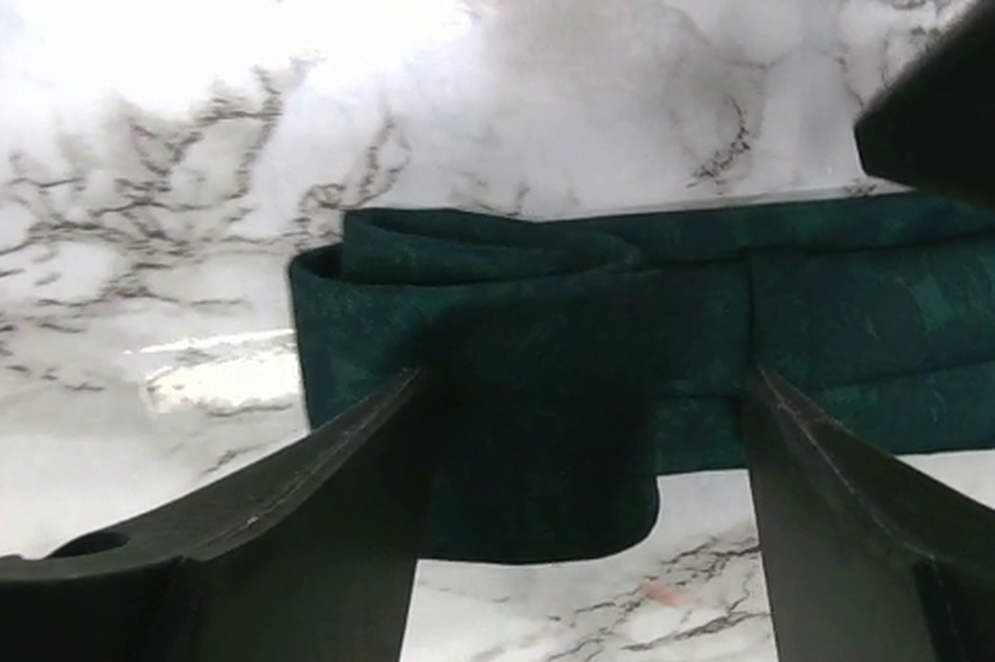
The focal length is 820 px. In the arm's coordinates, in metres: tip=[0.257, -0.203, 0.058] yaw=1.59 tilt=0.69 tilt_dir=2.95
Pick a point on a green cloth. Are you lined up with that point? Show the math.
Green cloth: pixel (595, 342)
Spot straight below the gripper: (581, 378)
Gap right in the image: about 0.003 m
Gap up in the image: about 0.007 m
Image right, in the arm's axes = (cos(yaw), sin(yaw)) = (cos(1.59), sin(1.59)) = (-0.019, 1.000)
Image up, in the arm's axes = (-sin(yaw), cos(yaw)) = (-1.000, -0.019)
Move = gap right * image right + gap up * image up = 0.003 * (-0.019, 1.000) + 0.007 * (-1.000, -0.019) = (-0.007, 0.003) m
Goal = tip + move = (0.257, -0.203) + (-0.007, 0.003) = (0.250, -0.200) m
Length of the move = sqrt((-0.007)^2 + 0.003^2) = 0.008 m
Lined up (within 0.02 m)? 0.008 < 0.02, so yes
